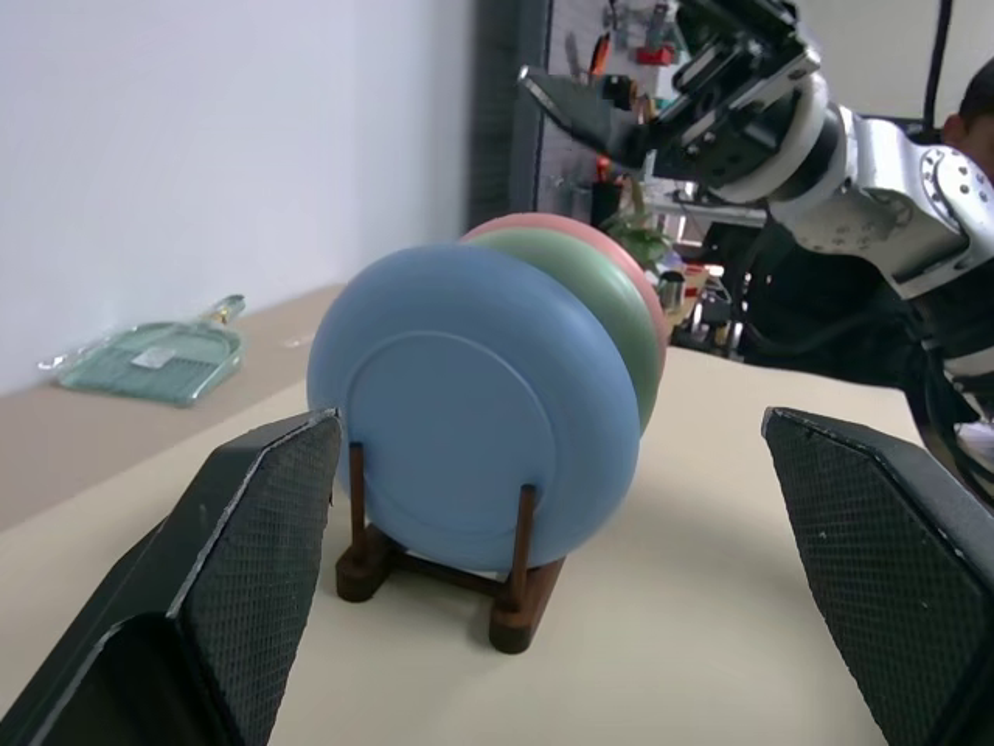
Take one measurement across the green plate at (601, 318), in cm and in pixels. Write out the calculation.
Real size ~ 13.1 cm
Edge pixels: (518, 229), (659, 380)
Size in pixels = sqrt((659 - 518)**2 + (380 - 229)**2) = 207 px
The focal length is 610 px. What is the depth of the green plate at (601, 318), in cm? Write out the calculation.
Distance from the camera = focal length * real size / size in pixels = 610 * 13.1 / 207 = 38.6 cm
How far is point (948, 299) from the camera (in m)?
0.31
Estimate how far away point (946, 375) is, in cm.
32.5
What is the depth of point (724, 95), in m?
0.26
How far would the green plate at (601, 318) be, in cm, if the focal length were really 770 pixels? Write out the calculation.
Distance from the camera = focal length * real size / size in pixels = 770 * 13.1 / 207 = 48.7 cm
